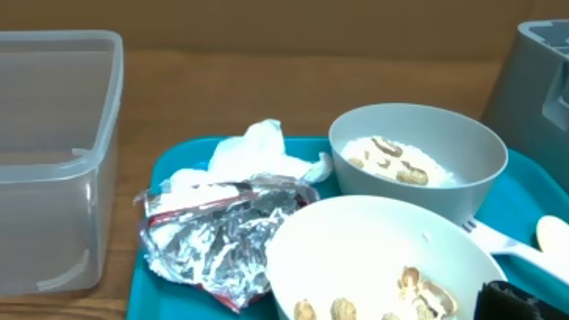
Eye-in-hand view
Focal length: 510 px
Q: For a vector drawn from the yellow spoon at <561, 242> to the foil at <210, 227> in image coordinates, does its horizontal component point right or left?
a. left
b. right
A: a.
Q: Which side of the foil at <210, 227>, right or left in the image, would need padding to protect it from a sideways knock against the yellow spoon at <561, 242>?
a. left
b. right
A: b.
